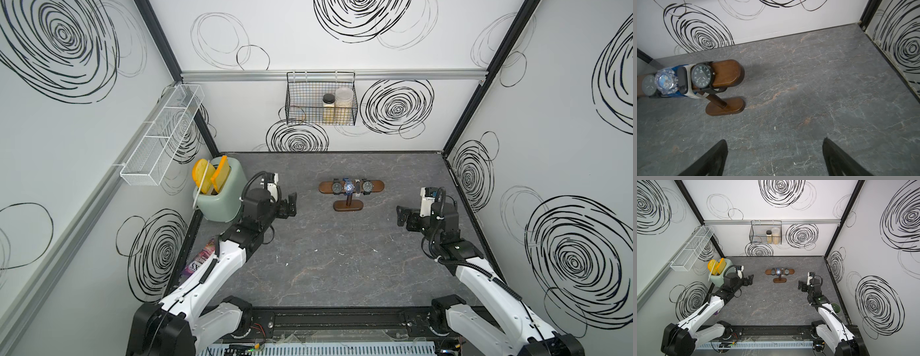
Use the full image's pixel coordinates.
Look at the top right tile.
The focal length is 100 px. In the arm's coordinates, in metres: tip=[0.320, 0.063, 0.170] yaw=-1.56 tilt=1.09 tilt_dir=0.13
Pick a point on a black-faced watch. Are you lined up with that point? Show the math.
Black-faced watch: pixel (701, 75)
Going straight down, the gripper lands at: (791, 154)
Error right in the image ≈ -0.133 m
Error up in the image ≈ 0.099 m
Image right, in the arm's axes = (cos(yaw), sin(yaw)) = (cos(-1.56), sin(-1.56)) = (0.011, -1.000)
Image up, in the arm's axes = (-sin(yaw), cos(yaw)) = (1.000, 0.011)
Move = error right * image right + error up * image up = -0.133 * (0.011, -1.000) + 0.099 * (1.000, 0.011) = (0.098, 0.134) m
Goal = tip + move = (0.320, 0.063) + (0.098, 0.134) = (0.418, 0.197) m
Length of the move = sqrt(0.098^2 + 0.134^2) = 0.166 m
Lined up (within 0.02 m)? 0.166 >= 0.02, so no
